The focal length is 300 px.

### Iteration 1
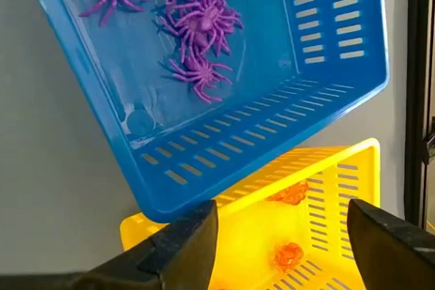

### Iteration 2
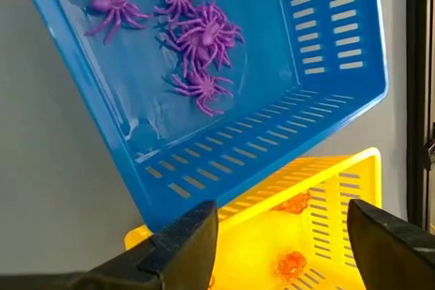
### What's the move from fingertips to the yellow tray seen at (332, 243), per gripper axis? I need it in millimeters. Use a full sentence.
To bring the fingertips to the yellow tray seen at (332, 243), the gripper must move 47 mm right, 77 mm down and 94 mm forward.

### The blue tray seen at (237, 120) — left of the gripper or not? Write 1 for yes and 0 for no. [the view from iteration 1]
1

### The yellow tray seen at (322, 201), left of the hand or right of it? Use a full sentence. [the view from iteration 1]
To bring the tool in line with the yellow tray seen at (322, 201), nudge it right.

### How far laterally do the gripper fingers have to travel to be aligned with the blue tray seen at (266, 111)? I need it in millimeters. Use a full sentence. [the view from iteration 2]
The side offset from the fingertips to the blue tray seen at (266, 111) works out to 3 mm left.

